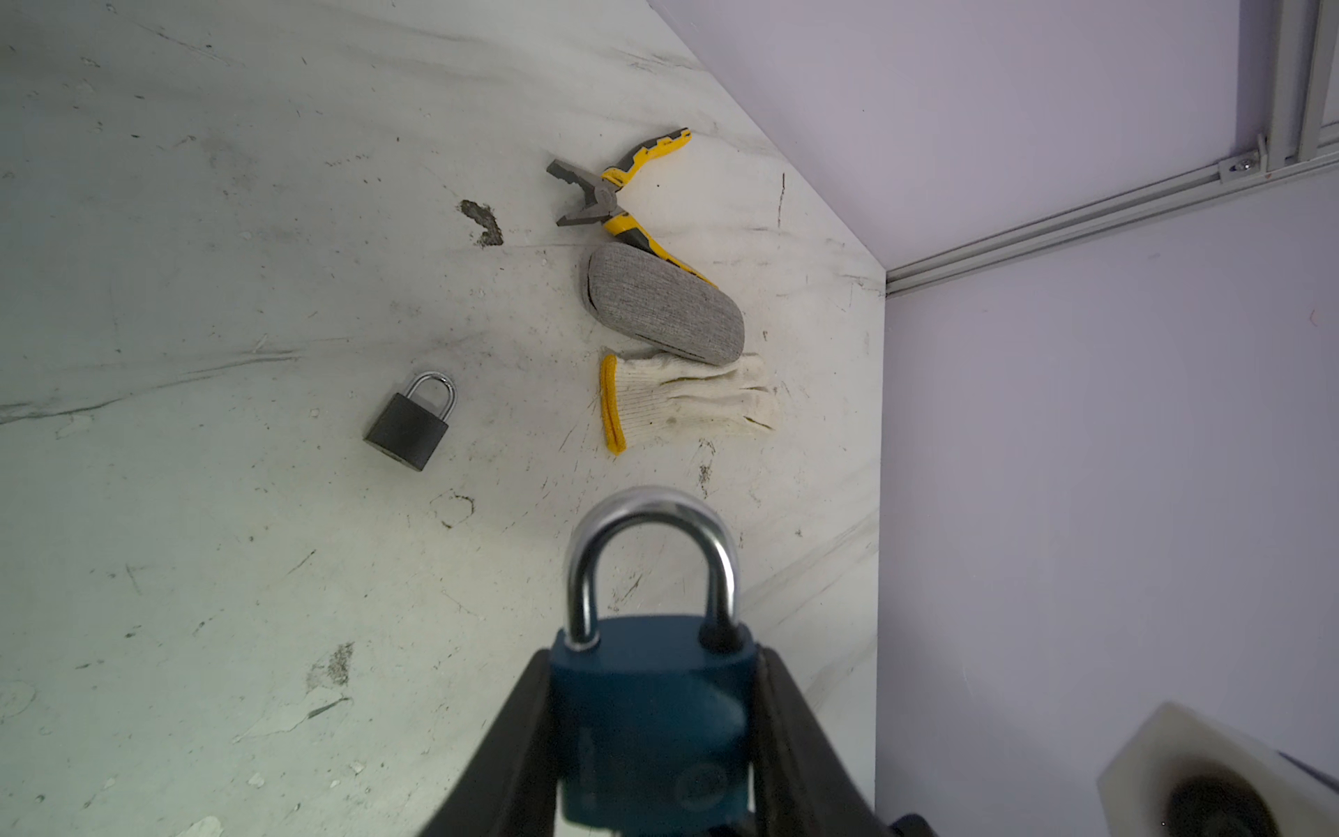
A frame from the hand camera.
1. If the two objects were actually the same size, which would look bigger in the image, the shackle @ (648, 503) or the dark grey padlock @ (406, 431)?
the shackle
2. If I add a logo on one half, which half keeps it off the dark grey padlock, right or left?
right
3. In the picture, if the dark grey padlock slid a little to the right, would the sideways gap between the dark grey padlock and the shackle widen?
no
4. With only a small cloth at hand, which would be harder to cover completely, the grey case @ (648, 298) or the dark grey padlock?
the grey case
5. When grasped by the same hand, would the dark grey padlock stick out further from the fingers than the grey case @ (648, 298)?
no
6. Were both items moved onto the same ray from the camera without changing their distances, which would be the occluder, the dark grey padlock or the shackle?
the shackle
